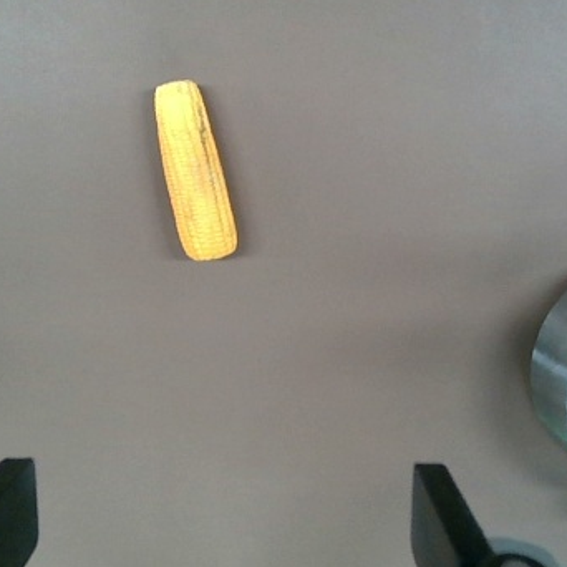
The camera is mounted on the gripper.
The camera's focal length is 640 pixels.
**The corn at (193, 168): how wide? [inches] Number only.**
1.9

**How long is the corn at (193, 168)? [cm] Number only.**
15.2

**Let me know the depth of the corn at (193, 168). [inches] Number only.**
21.0

